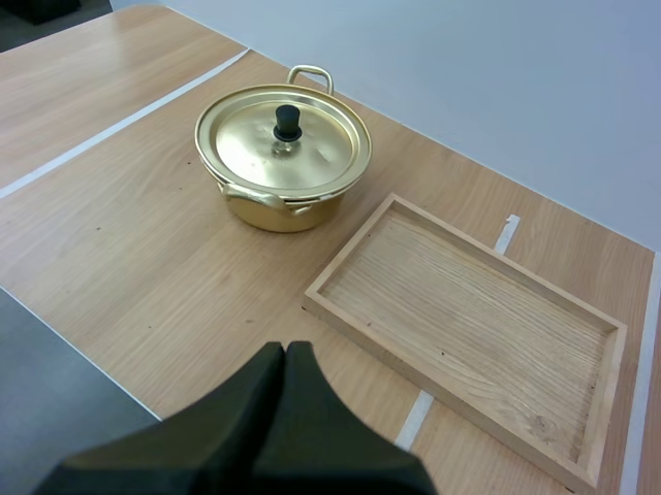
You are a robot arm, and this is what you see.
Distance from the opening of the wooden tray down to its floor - 1.6 cm
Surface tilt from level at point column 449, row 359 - 0°
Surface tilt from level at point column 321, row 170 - 6°
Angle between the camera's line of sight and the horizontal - 53°
